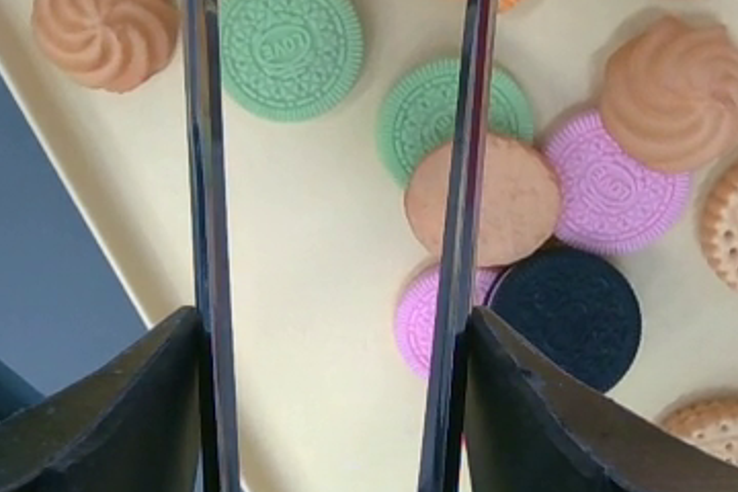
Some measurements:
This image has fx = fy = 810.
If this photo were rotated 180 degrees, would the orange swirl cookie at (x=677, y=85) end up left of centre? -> yes
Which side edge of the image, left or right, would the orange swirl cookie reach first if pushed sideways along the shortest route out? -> right
